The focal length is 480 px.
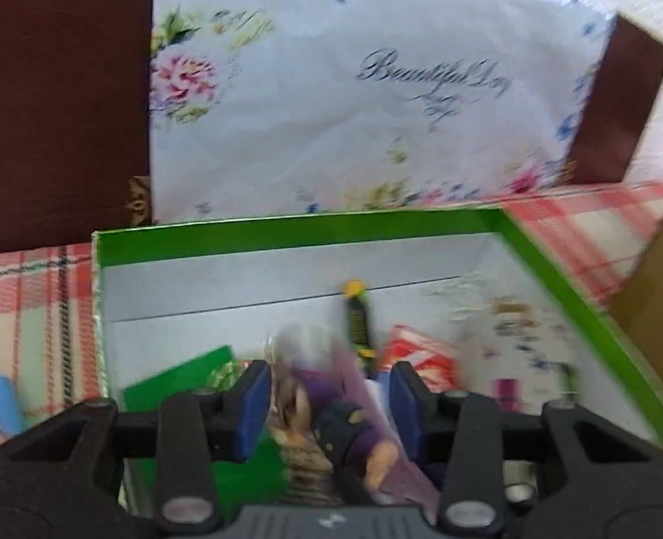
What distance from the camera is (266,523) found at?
6.0 cm

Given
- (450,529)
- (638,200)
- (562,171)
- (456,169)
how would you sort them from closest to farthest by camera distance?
(450,529) < (456,169) < (562,171) < (638,200)

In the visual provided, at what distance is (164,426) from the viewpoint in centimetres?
8.3

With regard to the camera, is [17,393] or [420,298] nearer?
[17,393]

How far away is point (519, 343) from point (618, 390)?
8.2 centimetres

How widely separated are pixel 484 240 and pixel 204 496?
313 mm

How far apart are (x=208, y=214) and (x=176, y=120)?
0.281ft

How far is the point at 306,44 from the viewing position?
0.303 metres

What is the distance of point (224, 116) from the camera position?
1.015 ft

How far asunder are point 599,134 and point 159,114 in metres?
0.534

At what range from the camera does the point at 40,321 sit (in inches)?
9.93

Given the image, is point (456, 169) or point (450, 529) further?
point (456, 169)

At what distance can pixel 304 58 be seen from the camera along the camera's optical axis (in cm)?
30.9

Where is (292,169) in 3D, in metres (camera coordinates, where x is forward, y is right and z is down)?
(0.368, -0.031, -0.078)

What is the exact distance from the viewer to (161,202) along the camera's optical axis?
0.332 metres

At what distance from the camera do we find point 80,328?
25.6 cm

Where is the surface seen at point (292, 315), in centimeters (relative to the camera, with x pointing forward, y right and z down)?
(29.8, -2.4, 2.9)

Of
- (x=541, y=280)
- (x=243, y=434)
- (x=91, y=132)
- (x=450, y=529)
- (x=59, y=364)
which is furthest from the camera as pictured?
(x=541, y=280)

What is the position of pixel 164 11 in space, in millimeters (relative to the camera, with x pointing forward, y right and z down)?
(243, -99, -152)

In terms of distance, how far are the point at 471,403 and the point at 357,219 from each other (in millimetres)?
195

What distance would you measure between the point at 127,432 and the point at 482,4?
396 millimetres

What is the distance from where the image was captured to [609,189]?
0.605 m

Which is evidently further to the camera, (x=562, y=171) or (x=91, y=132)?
(x=562, y=171)
